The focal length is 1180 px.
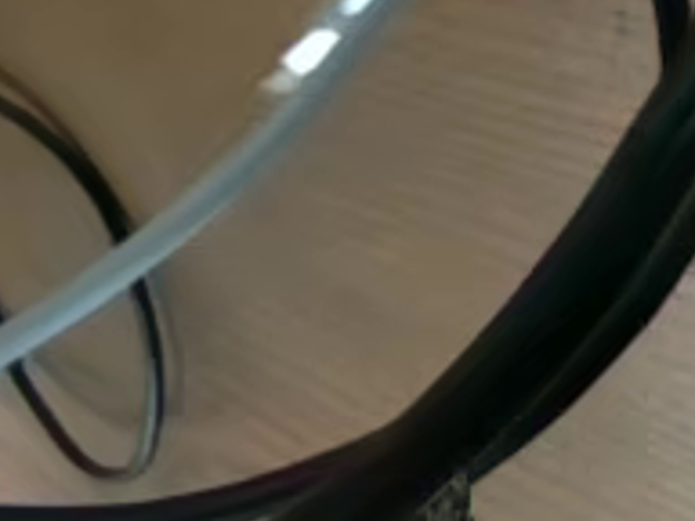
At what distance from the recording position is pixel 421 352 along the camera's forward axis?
0.25 metres

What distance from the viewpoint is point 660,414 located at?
0.20 meters

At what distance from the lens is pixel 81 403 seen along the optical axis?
0.40 metres

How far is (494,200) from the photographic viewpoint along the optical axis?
206mm

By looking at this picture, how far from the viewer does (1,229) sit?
372 mm

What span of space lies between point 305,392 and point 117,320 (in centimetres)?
7.8

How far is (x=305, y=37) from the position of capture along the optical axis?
0.728 feet

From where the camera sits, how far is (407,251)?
0.23 meters

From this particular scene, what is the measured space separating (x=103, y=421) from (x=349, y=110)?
195 millimetres

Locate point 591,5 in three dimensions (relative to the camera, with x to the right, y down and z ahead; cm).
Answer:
(3.6, -3.7, 16.8)

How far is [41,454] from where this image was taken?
446 millimetres

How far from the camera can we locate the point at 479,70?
0.19 meters

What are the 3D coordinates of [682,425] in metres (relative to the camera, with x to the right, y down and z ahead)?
(0.057, 0.029, 0.198)

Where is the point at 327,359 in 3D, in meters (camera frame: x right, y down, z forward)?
(-0.003, 0.022, 0.274)

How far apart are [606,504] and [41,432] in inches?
10.10
